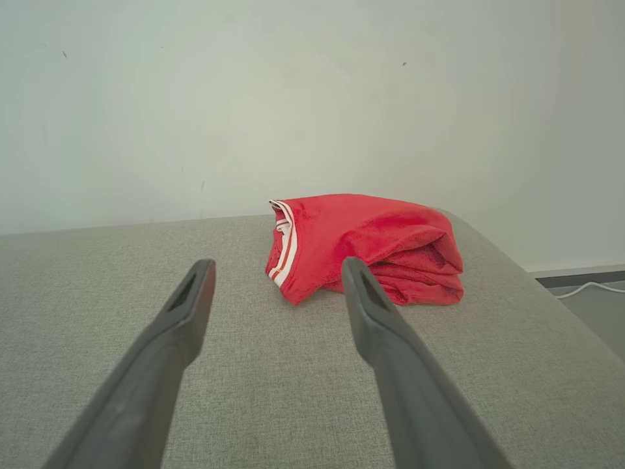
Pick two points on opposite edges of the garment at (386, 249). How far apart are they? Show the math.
Real span ≈ 19.4 cm
Edge pixels: (271, 249), (457, 249)
Span in pixels = 457 - 271 = 186 px
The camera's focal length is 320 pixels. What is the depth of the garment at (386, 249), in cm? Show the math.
Distance = focal length * real span / span in pixels = 320 * 19.4 / 186 = 33.4 cm
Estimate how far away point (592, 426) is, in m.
0.212
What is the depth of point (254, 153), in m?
0.597
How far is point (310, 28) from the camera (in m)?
0.505
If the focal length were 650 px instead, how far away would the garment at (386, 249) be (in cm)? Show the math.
Distance = focal length * real span / span in pixels = 650 * 19.4 / 186 = 67.8 cm
